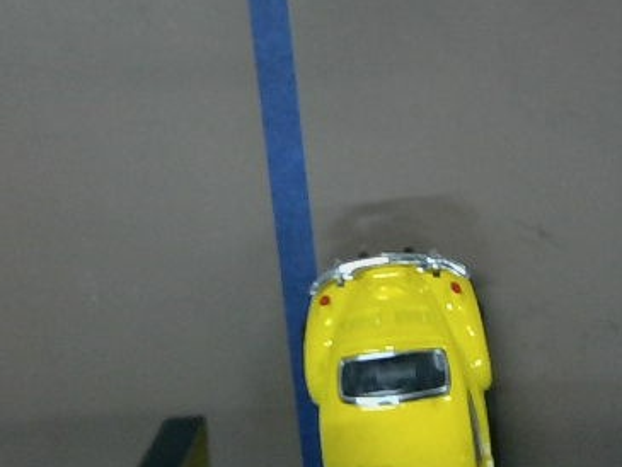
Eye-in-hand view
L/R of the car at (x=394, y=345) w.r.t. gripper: left
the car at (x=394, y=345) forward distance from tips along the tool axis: 1.0 inches
